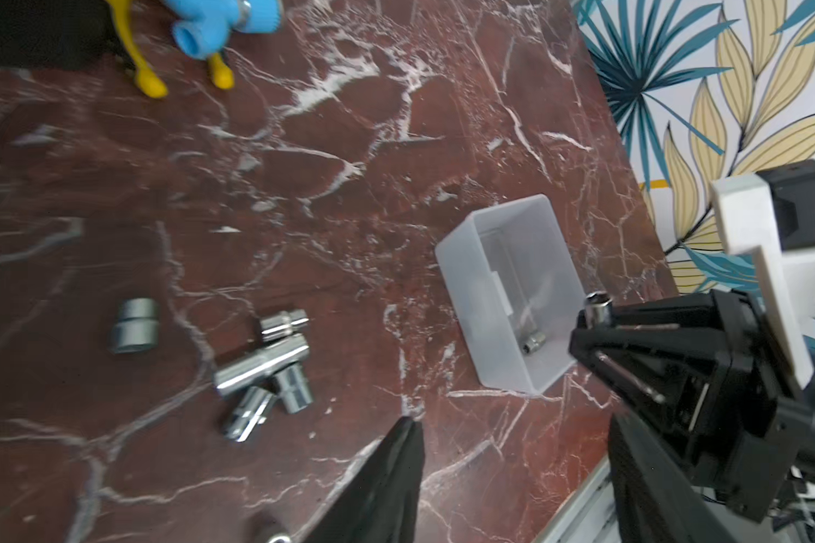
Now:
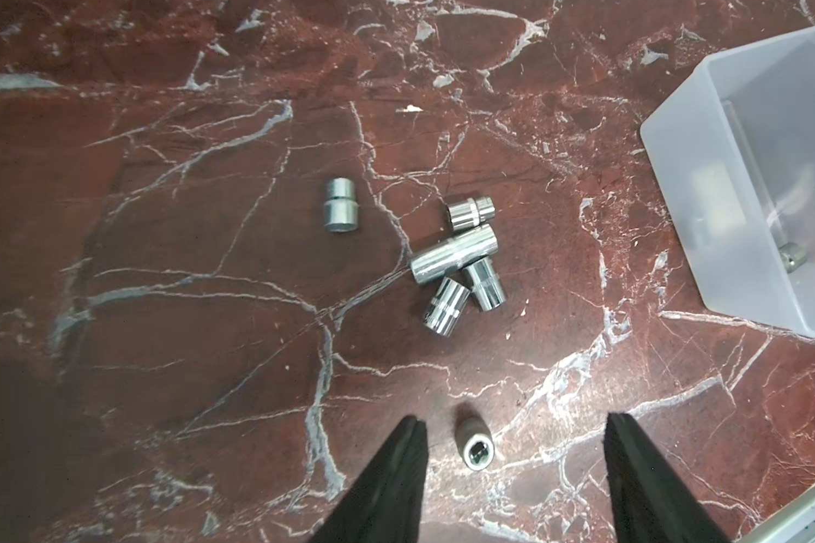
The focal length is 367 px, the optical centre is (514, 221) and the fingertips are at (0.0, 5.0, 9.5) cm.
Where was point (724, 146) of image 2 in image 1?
[484, 269]
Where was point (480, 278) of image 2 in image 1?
[288, 384]
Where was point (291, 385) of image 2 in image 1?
[33, 539]
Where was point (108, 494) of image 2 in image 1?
out of view
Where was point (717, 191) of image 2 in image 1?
[485, 297]
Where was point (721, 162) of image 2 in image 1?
[486, 278]
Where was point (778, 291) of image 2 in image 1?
[518, 368]
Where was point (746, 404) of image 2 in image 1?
[511, 457]
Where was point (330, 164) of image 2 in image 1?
[124, 283]
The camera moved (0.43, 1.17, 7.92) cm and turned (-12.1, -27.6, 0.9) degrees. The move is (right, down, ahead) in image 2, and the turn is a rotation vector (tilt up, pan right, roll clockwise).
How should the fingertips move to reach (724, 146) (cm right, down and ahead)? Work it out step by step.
In image 1: (484, 269)
Lens distortion: small
With the camera's turn undone = (484, 269) rotated by (12.1, 27.6, -0.9) degrees = (670, 189)
Disparity in x = 670 - 724 = -54 px
Pixels from centre = 670 - 514 = 156 px
Depth = (focal length * move right - pixels from centre * move ahead) / disparity = (367 * 0.43 - 156 * 7.92) / (-54) = (157.81 - 1235.52) / (-54) = -1077.71 / (-54) = 20.0 cm
Right of the camera ~ 11.5 cm
Down from the camera ~ -3.8 cm
Offset = (right, down, depth) - fingertips = (11.5, -3.8, 20.0) - (0.0, 5.0, 9.5) = (11.5, -8.8, 10.5) cm
Would closing now pinch that exact spot? no
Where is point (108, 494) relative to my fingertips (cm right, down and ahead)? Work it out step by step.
In image 1: out of view, so can't triangulate
Depth by eye ~ 15.6 cm
Right of the camera ~ -17.4 cm
Down from the camera ~ 10.9 cm
Offset = (right, down, depth) - fingertips = (-17.4, 10.9, 15.6) - (0.0, 5.0, 9.5) = (-17.4, 5.9, 6.1) cm
Would closing now pinch that exact spot? no
